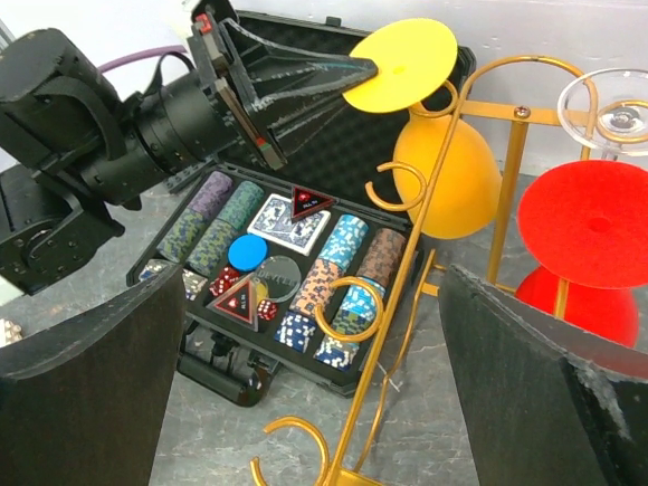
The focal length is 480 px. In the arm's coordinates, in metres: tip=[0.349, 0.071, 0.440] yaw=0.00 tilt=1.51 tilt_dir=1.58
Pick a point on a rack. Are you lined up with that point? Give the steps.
Rack: at (518, 114)
Where the gripper would land if lowered straight down: (386, 475)
Offset right in the image: about 0.111 m
Offset up in the image: about 0.149 m
Image right, in the arm's axes = (cos(yaw), sin(yaw)) = (cos(0.00), sin(0.00)) = (1.000, 0.000)
Image up, in the arm's axes = (-sin(yaw), cos(yaw)) = (0.000, 1.000)
Move = offset right * image right + offset up * image up = 0.111 * (1.000, 0.000) + 0.149 * (0.000, 1.000) = (0.111, 0.149) m
New position = tip + move = (0.349, 0.071) + (0.111, 0.149) = (0.460, 0.220) m
Length of the move = sqrt(0.111^2 + 0.149^2) = 0.186 m
Lined up (within 0.02 m)? 0.186 >= 0.02, so no
